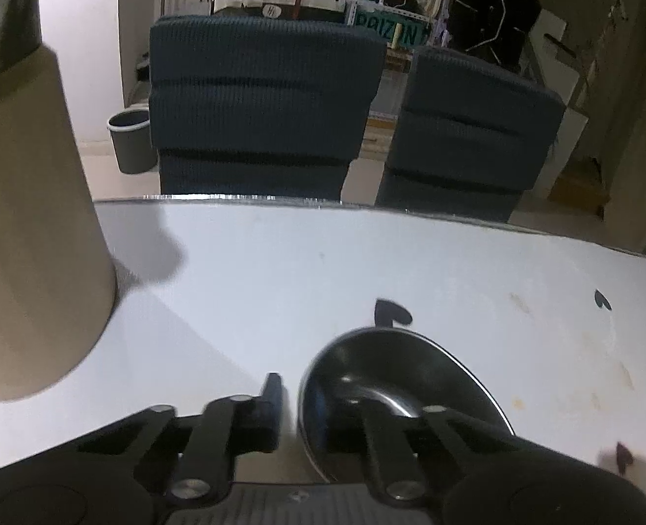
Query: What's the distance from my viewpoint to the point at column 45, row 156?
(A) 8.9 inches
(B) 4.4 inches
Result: B
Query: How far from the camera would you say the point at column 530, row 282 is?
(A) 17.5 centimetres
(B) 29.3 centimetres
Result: B
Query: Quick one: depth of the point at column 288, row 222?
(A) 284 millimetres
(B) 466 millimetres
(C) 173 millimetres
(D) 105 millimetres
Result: A
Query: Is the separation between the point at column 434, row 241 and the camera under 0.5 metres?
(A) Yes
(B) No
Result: A
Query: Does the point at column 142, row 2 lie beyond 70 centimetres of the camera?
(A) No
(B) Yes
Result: B
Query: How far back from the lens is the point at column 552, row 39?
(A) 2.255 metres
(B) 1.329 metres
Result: B
